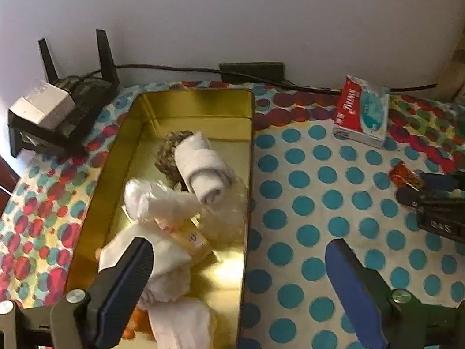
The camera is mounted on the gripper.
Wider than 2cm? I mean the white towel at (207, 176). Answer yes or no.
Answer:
yes
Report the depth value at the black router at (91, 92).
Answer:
37.5cm
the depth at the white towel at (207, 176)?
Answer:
21.7cm
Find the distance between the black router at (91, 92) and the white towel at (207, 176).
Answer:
28.9cm
